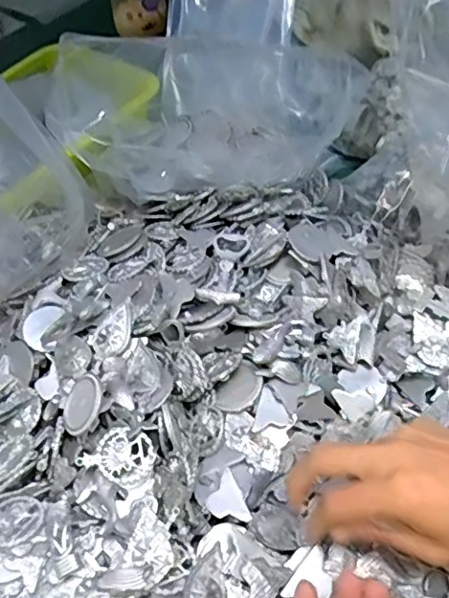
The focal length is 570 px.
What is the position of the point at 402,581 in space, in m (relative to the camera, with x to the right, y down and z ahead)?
(0.103, 0.164, 0.326)

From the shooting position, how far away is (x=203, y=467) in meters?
0.365

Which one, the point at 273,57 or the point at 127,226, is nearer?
the point at 127,226

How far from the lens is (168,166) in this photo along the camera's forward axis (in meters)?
0.553

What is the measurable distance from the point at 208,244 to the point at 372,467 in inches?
9.37

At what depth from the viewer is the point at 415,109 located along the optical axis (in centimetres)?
55.9

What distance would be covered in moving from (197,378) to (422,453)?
0.148 m

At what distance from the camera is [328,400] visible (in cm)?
42.2

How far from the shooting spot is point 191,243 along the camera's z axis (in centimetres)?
47.4

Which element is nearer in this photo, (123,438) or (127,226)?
(123,438)

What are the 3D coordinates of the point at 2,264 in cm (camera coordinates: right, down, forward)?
(-20.6, -3.1, 52.5)

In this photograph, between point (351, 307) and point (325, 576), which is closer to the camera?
point (325, 576)

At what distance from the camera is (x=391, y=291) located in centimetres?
47.4

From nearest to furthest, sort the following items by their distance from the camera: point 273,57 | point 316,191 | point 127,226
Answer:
point 127,226 → point 316,191 → point 273,57

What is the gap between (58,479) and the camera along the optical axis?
1.126 ft

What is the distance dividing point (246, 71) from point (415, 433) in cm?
49.6

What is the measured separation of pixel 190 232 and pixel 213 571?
273mm

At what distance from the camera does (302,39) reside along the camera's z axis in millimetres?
672

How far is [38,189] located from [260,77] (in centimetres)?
28.0

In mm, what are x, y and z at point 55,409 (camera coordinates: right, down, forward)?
(-115, 75, 378)

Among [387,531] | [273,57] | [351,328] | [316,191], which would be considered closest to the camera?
[387,531]

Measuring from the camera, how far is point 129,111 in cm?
68.8

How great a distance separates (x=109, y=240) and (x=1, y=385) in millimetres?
147
